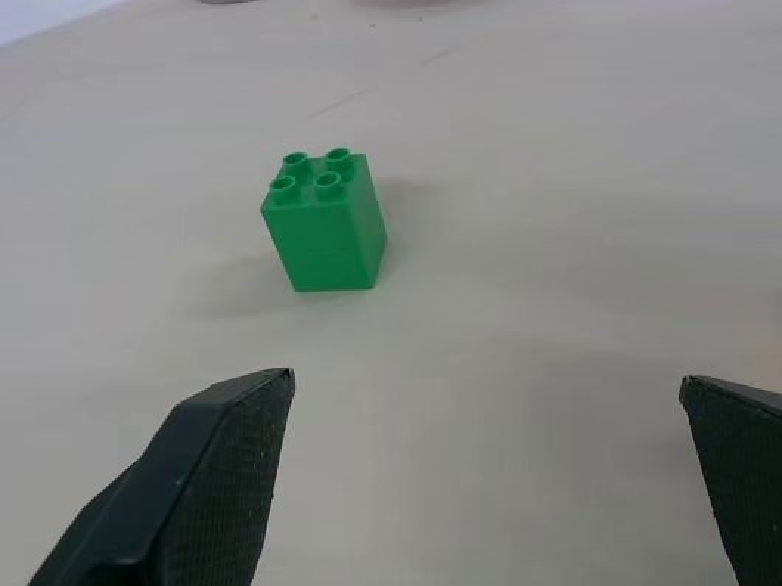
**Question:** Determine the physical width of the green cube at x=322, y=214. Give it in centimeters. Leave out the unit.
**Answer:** 4.1

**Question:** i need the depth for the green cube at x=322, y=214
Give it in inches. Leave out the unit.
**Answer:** 7.7

